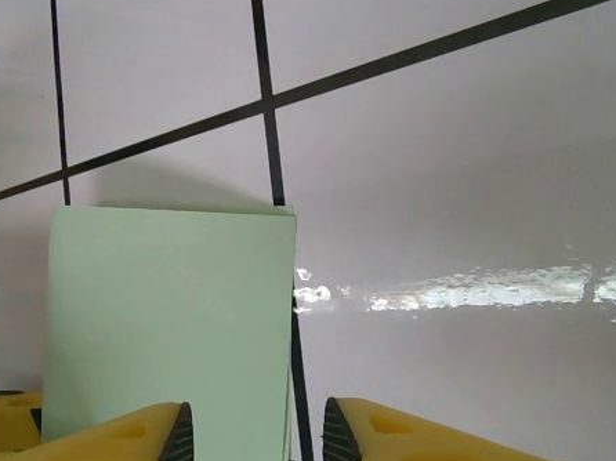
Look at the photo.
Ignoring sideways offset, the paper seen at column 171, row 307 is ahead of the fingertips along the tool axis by 0.067 m.
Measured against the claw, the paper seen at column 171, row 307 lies left.
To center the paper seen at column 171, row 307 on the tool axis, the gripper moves 0.025 m left and 0.021 m down.
